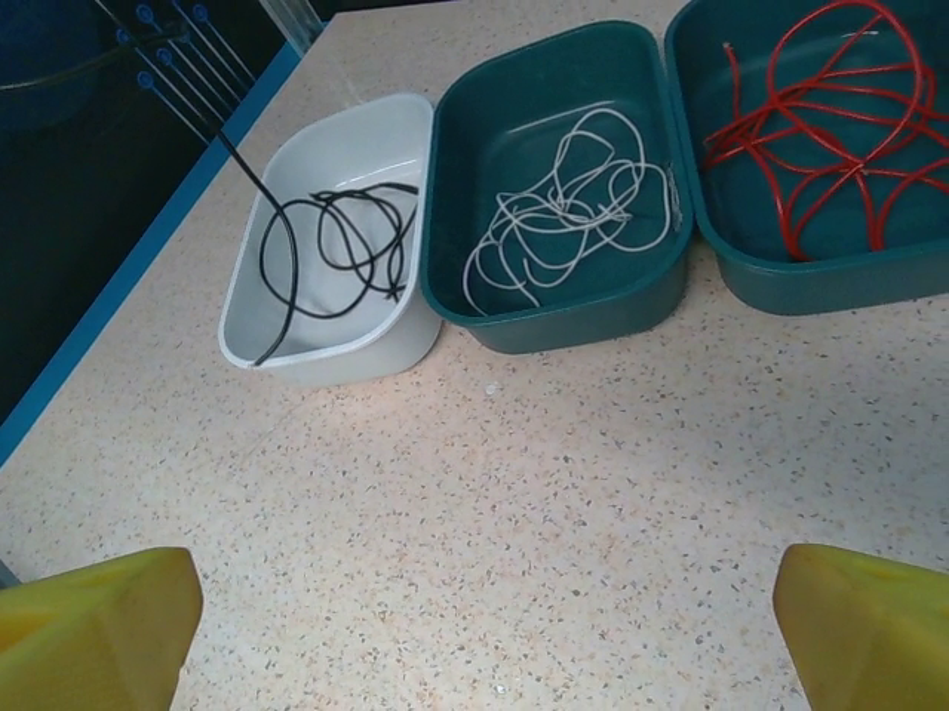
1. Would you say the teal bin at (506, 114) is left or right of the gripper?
right
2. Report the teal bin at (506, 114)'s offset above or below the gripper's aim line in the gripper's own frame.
up: 0.044 m
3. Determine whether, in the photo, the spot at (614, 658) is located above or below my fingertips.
below
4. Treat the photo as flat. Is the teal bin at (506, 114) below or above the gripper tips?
above
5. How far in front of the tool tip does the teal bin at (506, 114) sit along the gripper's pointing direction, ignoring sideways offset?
0.447 m
